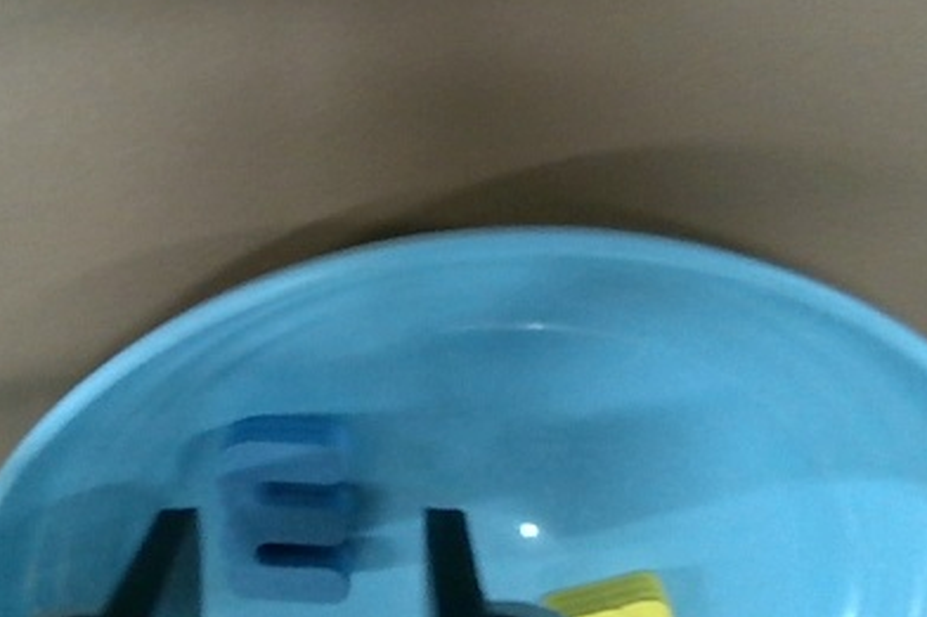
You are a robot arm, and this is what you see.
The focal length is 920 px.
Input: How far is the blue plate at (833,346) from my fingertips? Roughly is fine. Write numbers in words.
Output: Ten centimetres
